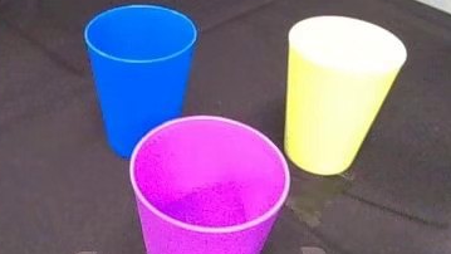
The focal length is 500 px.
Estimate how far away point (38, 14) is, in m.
0.464
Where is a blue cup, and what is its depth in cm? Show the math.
Position in the image: (141, 44)
Opposite edges: (96, 88), (189, 67)
Apparent size = √((189 - 96)² + (88 - 67)²) = 95 px
Real size ≈ 5.5 cm
Depth = focal length · real size / apparent size = 500 · 5.5 / 95 = 28.9 cm
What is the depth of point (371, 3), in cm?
49.9
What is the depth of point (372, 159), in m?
0.323
